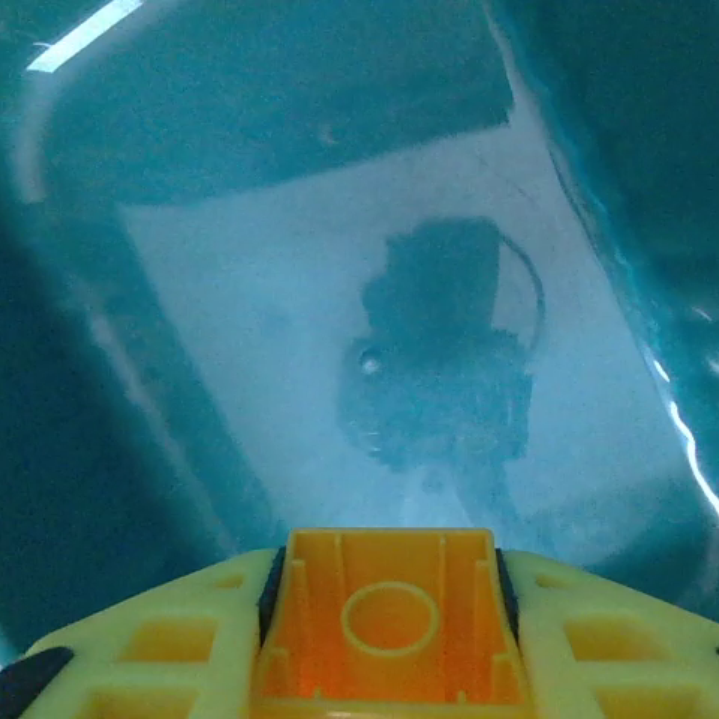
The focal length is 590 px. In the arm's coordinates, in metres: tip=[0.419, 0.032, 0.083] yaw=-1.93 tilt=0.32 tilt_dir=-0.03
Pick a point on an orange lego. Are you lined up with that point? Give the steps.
Orange lego: at (388, 631)
Going straight down, the gripper lands at: (391, 583)
Gap right in the image ≈ 0.001 m
Gap up in the image ≈ -0.002 m
Image right, in the arm's axes = (cos(yaw), sin(yaw)) = (cos(-1.93), sin(-1.93)) = (-0.352, -0.936)
Image up, in the arm's axes = (-sin(yaw), cos(yaw)) = (0.936, -0.352)
Move = gap right × image right + gap up × image up = 0.001 × (-0.352, -0.936) + (-0.002) × (0.936, -0.352) = (-0.002, 0.000) m
Target = tip + move = (0.419, 0.032) + (-0.002, 0.000) = (0.417, 0.032) m
Distance to move = √((-0.002)² + 0.000²) = 0.002 m
Lined up (within 0.02 m)? 0.002 < 0.02, so yes
